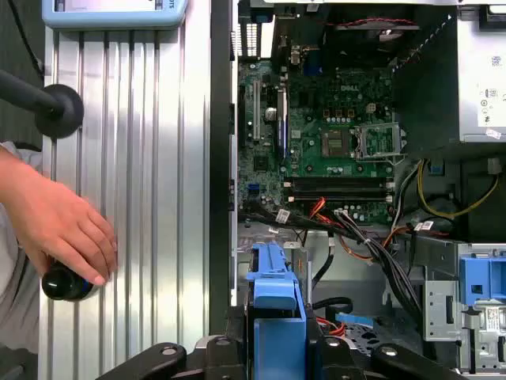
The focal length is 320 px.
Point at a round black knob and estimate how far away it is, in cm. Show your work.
Pixel: (63, 284)
Opposite edges: (45, 274), (83, 299)
Apparent size = sqrt((83 - 45)^2 + (299 - 274)^2) = 45 px
Physical size ≈ 6.2 cm
Depth = focal length * physical size / apparent size = 320 * 6.2 / 45 = 44.1 cm
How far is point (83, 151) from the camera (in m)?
0.483
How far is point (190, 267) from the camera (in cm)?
47.4
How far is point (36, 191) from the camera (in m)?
0.434
